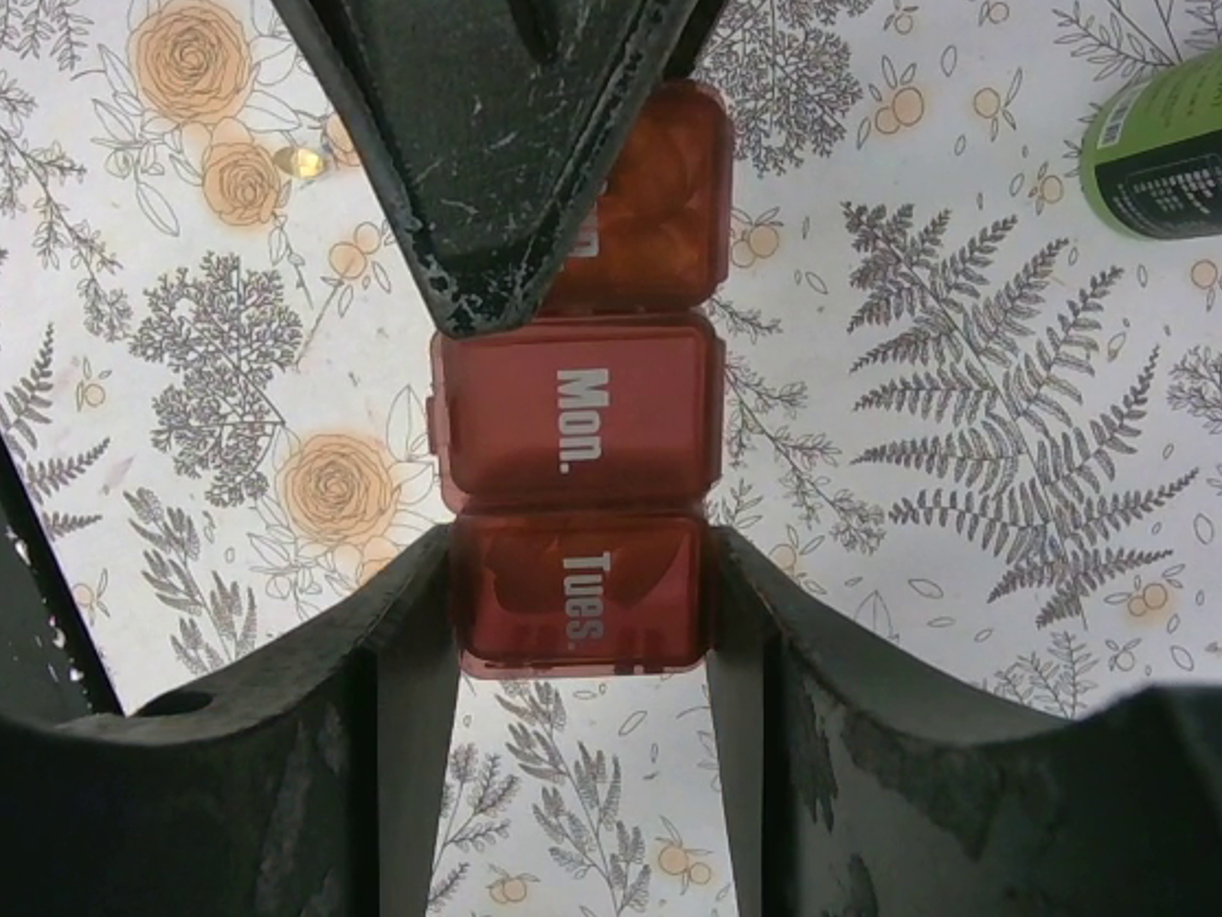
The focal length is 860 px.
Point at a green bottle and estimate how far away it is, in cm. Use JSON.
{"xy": [1181, 161], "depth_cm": 21.7}
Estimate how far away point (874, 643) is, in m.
0.092
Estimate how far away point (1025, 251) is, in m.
0.271
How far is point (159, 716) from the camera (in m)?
0.071
